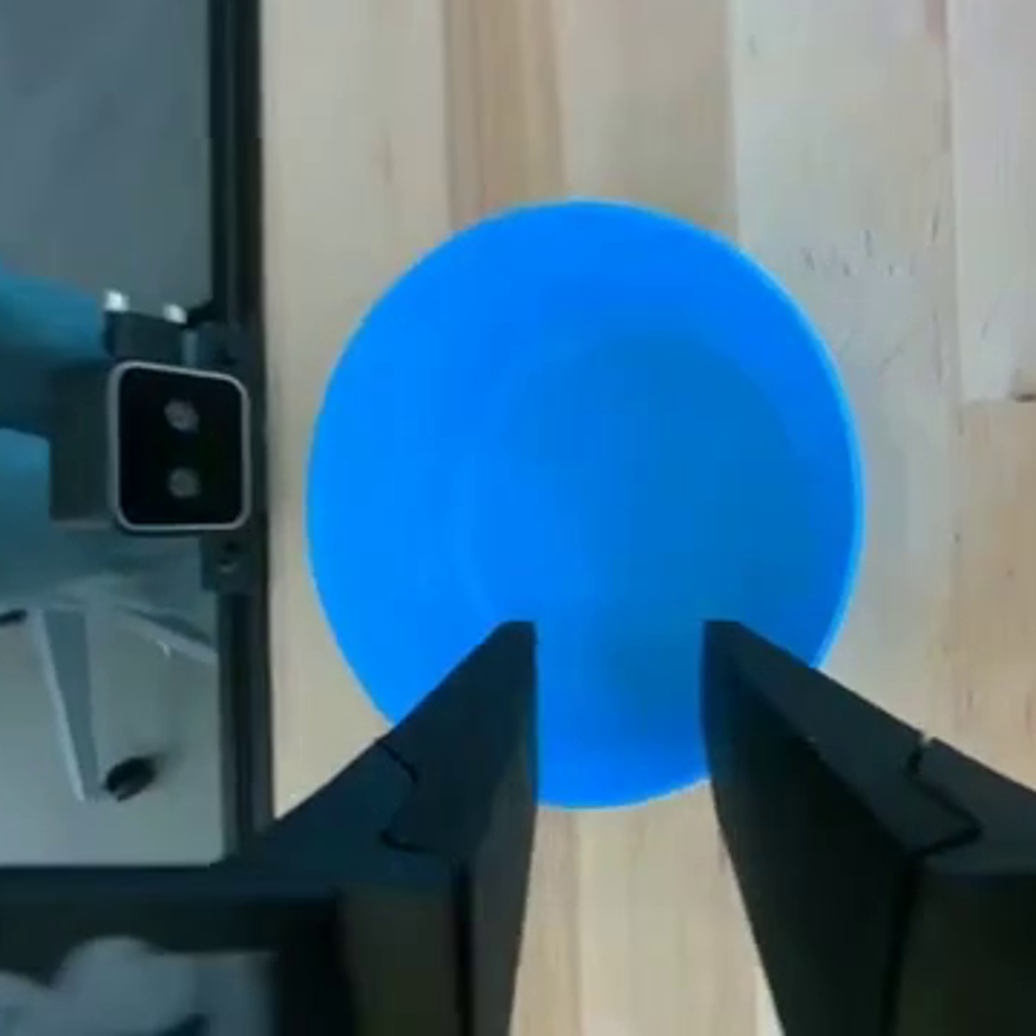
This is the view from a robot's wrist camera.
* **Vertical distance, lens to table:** 21 cm
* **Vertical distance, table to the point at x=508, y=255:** 4 cm
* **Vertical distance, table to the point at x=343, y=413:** 4 cm
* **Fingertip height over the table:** 11 cm
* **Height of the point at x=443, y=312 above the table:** 4 cm
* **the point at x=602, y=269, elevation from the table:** 3 cm
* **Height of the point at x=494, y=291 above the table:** 4 cm
